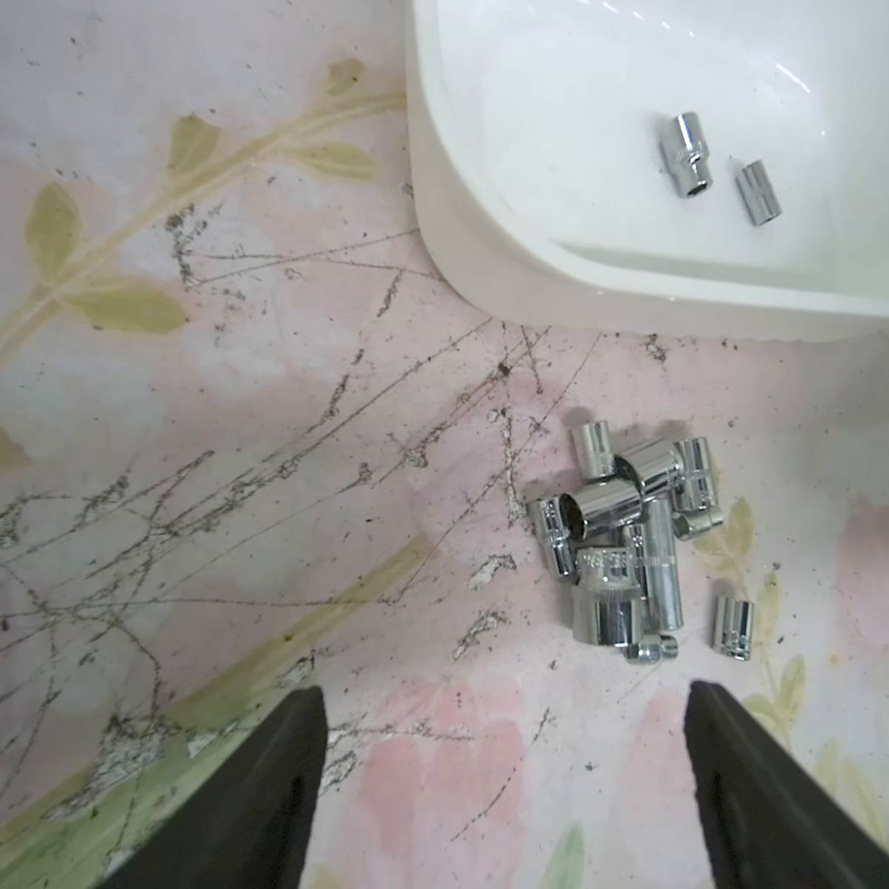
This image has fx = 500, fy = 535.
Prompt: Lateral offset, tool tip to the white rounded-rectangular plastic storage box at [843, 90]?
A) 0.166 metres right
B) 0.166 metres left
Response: A)

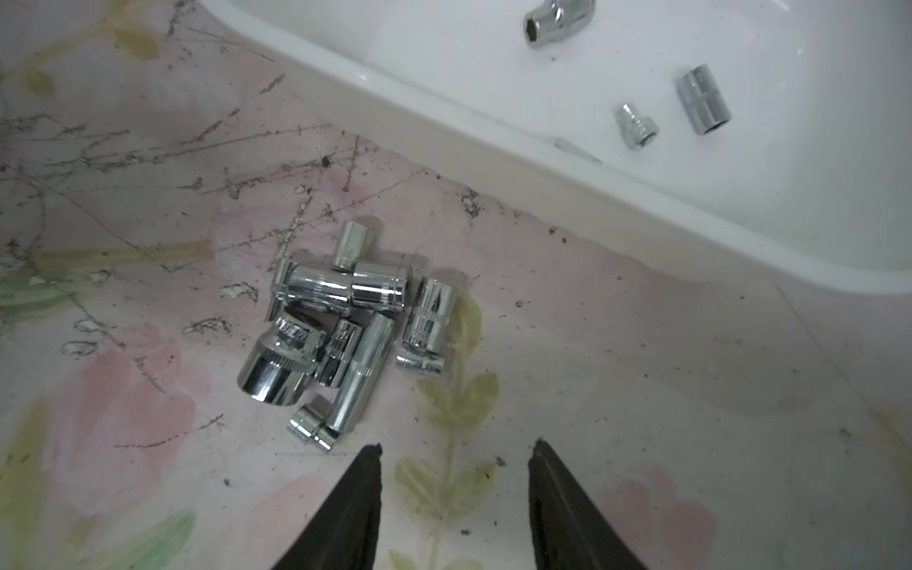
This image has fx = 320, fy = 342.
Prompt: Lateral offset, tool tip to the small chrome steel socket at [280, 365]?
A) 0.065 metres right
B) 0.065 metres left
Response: B)

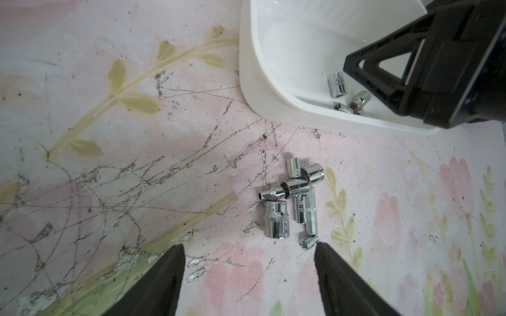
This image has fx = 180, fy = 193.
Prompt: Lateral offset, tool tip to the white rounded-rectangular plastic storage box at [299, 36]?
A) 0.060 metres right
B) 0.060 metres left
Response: A)

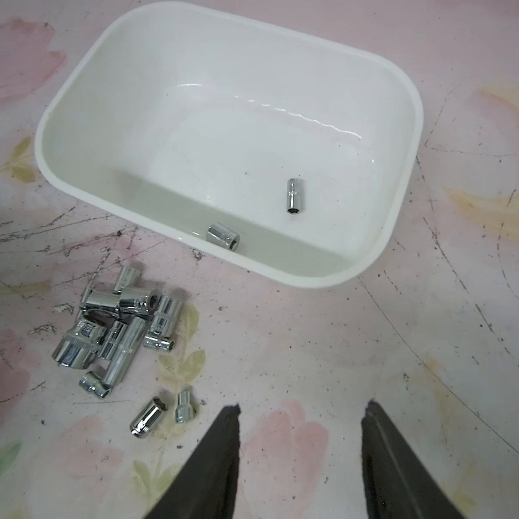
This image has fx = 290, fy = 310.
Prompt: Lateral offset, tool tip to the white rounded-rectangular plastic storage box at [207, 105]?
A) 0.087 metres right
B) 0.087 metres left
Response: B)

